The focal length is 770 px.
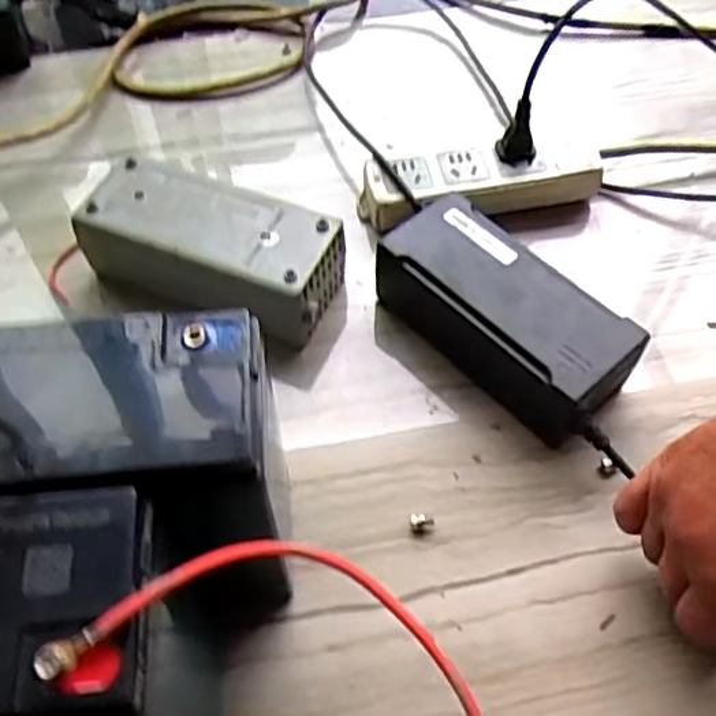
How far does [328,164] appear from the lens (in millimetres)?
628

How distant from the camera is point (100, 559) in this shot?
0.264 metres

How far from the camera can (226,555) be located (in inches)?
10.50

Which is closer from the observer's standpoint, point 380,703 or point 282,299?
point 380,703

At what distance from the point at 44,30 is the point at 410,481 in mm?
582

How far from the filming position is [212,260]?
48.7cm

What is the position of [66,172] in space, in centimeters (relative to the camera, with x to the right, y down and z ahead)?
(-23.3, -14.8, 61.1)

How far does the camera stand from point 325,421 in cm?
48.8

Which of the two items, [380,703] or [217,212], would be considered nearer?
[380,703]

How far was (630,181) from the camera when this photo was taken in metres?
0.604

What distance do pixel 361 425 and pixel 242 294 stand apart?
0.113m

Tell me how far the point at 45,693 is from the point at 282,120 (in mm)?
502

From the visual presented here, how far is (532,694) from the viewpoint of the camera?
39.7cm

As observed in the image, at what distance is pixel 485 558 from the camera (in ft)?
1.432

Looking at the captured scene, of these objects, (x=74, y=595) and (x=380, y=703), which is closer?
(x=74, y=595)

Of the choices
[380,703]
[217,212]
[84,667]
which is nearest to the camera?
[84,667]

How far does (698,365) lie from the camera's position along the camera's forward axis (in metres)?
0.502

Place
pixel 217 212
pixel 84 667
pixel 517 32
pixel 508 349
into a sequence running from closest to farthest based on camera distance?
pixel 84 667 → pixel 508 349 → pixel 217 212 → pixel 517 32

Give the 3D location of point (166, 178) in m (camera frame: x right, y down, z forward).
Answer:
(-0.131, -0.123, 0.522)

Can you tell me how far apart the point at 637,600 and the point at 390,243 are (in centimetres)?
25.4

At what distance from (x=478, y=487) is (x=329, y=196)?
273 millimetres

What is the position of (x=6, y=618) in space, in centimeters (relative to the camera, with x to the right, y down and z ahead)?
(-11.6, 8.6, 25.2)

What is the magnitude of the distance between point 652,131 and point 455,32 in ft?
0.665
